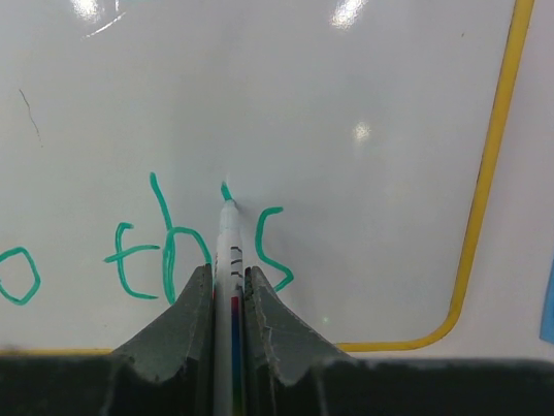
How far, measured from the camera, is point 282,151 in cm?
19.2

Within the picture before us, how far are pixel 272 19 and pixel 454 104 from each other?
0.08m

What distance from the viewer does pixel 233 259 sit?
0.15 meters

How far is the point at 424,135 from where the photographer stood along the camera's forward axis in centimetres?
19.2

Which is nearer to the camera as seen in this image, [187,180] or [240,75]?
[240,75]

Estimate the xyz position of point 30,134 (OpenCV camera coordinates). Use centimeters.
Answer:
(-10.6, -3.2, 18.2)

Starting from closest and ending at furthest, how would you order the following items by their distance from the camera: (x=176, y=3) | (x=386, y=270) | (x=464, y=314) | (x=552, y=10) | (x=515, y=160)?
(x=176, y=3)
(x=386, y=270)
(x=464, y=314)
(x=515, y=160)
(x=552, y=10)

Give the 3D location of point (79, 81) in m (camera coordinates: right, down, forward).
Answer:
(-0.079, -0.051, 0.173)

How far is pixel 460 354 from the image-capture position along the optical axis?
27.4 cm

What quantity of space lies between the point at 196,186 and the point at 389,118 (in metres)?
0.09

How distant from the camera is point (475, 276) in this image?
29.5 cm

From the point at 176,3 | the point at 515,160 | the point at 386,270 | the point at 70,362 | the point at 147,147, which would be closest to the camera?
the point at 70,362

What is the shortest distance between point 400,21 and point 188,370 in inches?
5.93

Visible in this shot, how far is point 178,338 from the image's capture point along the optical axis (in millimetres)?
84

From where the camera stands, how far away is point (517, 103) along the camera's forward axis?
348 mm

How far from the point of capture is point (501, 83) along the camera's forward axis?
18.3 cm

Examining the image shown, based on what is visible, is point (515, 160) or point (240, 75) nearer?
point (240, 75)

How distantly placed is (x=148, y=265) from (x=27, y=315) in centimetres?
7.9

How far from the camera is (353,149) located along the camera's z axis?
19.3 cm

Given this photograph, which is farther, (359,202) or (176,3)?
(359,202)

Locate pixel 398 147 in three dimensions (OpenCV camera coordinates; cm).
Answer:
(5.1, -2.5, 19.4)

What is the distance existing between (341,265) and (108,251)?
0.12 meters

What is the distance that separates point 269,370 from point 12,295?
0.21m
